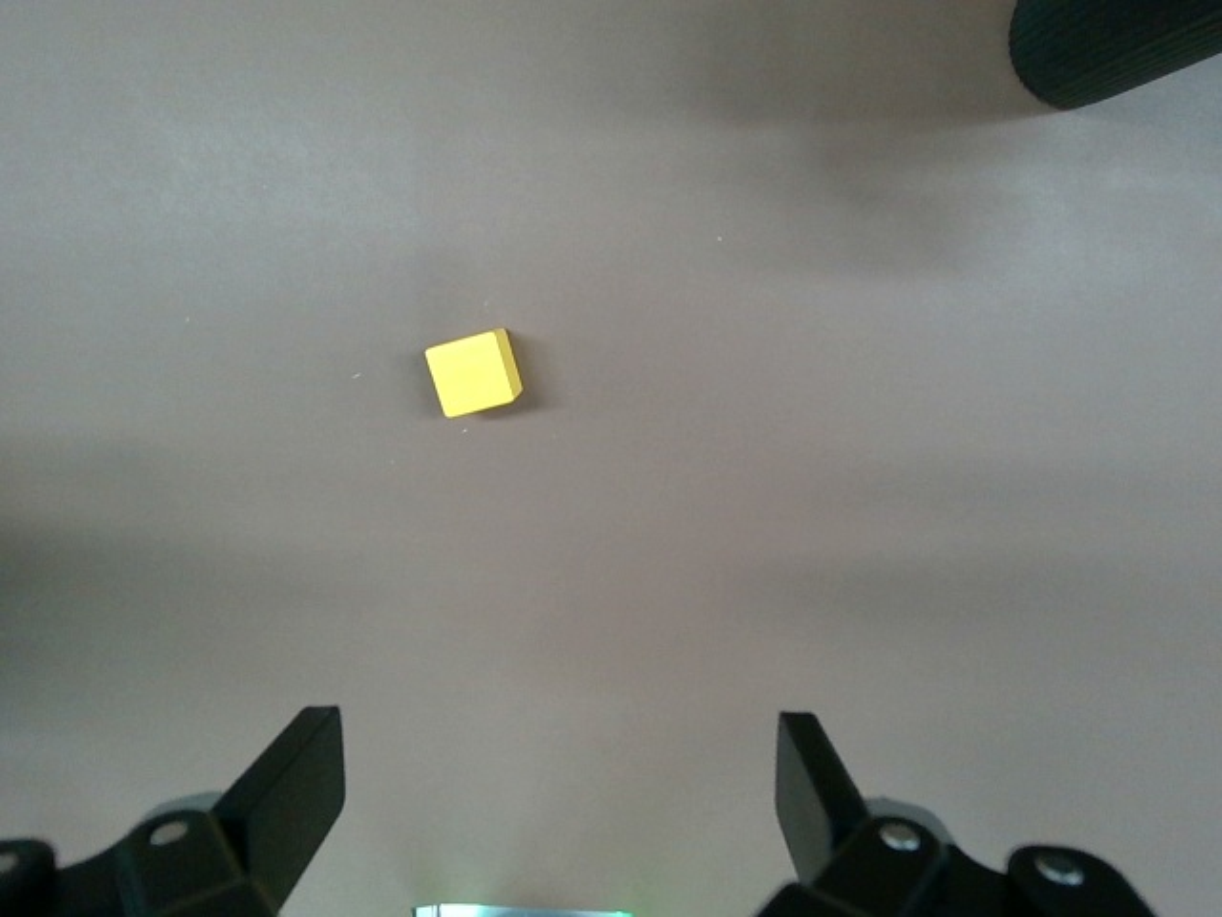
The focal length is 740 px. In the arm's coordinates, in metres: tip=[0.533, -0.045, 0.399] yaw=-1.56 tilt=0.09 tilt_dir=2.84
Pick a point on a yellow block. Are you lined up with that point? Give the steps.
Yellow block: at (472, 367)
Going straight down, the gripper lands at: (609, 435)
Error right in the image ≈ -0.091 m
Error up in the image ≈ 0.055 m
Image right, in the arm's axes = (cos(yaw), sin(yaw)) = (cos(-1.56), sin(-1.56)) = (0.011, -1.000)
Image up, in the arm's axes = (-sin(yaw), cos(yaw)) = (1.000, 0.011)
Move = error right · image right + error up · image up = -0.091 · (0.011, -1.000) + 0.055 · (1.000, 0.011) = (0.054, 0.092) m
New position = tip + move = (0.533, -0.045) + (0.054, 0.092) = (0.587, 0.047) m
Length of the move = √(0.054² + 0.092²) = 0.107 m
Lined up (within 0.02 m)? 0.107 ≥ 0.02, so no
